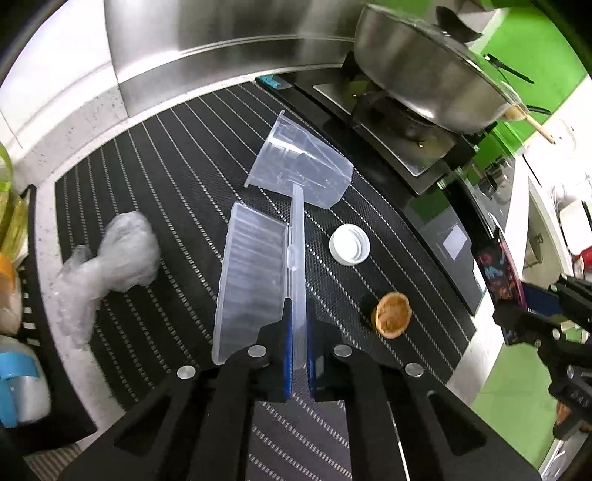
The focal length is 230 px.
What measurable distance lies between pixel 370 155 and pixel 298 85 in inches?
5.79

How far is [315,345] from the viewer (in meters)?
0.084

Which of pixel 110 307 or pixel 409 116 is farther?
pixel 409 116

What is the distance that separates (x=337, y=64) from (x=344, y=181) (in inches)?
14.32

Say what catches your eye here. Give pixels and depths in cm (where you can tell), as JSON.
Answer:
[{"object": "crumpled plastic bag", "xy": [111, 255], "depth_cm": 11.3}, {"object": "white cap", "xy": [349, 245], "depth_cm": 17.6}, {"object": "clear cup", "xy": [300, 166]}, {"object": "striped mat", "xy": [178, 177], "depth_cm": 18.0}, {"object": "brown shell", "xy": [392, 315], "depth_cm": 16.3}, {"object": "clear case", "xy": [259, 274]}]

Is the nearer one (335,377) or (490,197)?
(335,377)

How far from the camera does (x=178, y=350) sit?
133 millimetres

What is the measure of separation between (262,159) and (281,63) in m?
0.280

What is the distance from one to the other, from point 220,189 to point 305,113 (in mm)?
148

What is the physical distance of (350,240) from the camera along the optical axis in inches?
6.97

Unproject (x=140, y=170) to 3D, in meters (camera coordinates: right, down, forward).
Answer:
(-0.154, -0.079, 0.174)

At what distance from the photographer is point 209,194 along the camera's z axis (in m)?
0.179

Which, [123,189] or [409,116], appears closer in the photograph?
[123,189]

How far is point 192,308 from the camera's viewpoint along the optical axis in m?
0.146

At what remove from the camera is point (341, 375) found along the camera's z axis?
0.069 metres

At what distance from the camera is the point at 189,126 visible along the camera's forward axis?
0.671 feet

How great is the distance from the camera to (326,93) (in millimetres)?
257

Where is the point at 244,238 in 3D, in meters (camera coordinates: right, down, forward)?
(-0.039, -0.009, 0.164)
